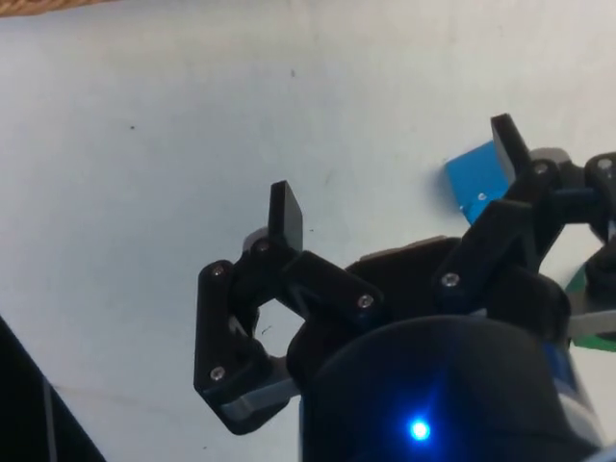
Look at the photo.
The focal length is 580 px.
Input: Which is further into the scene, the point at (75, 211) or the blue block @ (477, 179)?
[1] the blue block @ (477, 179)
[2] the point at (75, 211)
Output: [2] the point at (75, 211)
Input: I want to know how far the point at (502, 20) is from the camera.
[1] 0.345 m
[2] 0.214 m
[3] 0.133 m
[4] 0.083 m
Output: [1] 0.345 m
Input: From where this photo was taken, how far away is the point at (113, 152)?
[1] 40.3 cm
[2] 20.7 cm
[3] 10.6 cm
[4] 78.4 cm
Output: [1] 40.3 cm
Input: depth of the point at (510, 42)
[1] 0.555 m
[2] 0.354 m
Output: [2] 0.354 m
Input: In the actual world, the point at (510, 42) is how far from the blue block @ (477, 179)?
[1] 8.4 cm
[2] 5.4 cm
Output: [1] 8.4 cm
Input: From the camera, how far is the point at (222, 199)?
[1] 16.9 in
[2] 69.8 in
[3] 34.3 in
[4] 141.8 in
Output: [1] 16.9 in
